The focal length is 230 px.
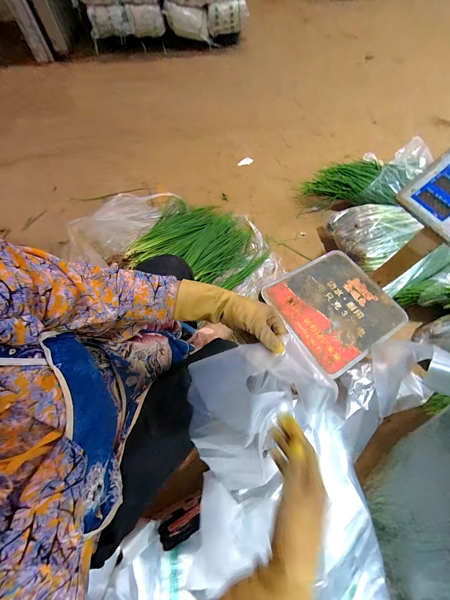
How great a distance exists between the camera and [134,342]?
0.432 meters

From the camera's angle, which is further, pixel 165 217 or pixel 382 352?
pixel 165 217

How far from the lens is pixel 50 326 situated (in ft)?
0.853

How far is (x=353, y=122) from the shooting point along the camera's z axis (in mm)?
1401

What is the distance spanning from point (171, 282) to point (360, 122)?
1729 millimetres

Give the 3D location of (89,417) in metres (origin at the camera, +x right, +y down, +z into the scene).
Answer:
(-0.144, 0.126, 0.249)

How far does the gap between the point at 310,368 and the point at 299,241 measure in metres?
0.857

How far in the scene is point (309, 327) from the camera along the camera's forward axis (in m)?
0.613

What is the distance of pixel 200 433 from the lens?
36.1cm

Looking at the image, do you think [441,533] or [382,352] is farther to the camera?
[382,352]

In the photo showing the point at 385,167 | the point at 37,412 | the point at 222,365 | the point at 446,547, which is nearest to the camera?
the point at 37,412

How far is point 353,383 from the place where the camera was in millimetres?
578

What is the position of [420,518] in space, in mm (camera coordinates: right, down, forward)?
(365, 408, 435)

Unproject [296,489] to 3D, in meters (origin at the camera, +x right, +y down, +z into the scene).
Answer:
(0.073, 0.194, 0.238)

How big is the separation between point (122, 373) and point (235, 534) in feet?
1.323

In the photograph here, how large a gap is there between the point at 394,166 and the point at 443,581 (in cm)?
118.9

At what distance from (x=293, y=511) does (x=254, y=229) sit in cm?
98.2

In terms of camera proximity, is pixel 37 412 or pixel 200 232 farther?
pixel 200 232

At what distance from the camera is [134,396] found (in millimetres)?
405

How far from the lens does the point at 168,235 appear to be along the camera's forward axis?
40.80 inches

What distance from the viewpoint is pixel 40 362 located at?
223 millimetres

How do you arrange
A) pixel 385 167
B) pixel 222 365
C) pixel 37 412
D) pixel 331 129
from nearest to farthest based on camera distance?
1. pixel 37 412
2. pixel 222 365
3. pixel 385 167
4. pixel 331 129

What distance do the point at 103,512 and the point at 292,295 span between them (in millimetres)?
569
